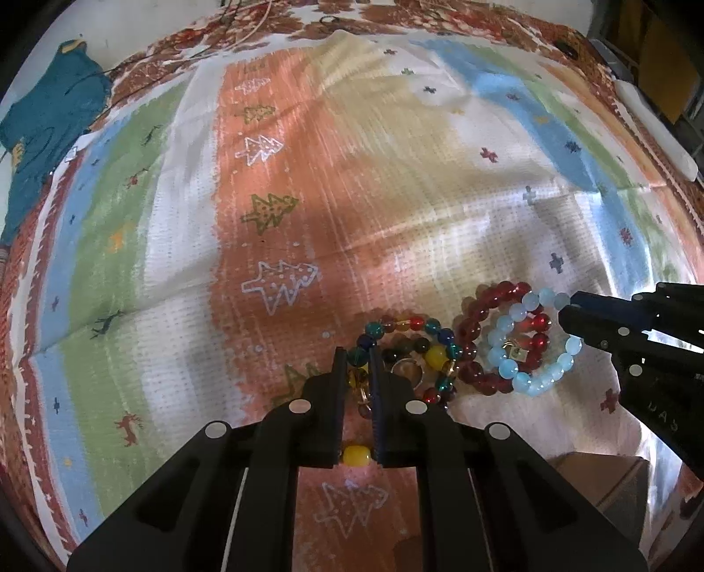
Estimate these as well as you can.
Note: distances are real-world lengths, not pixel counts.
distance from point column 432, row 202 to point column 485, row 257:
5.0 cm
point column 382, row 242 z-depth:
15.8 cm
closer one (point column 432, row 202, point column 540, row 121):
Point column 432, row 202
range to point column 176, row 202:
17.8 cm
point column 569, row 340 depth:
13.0 cm
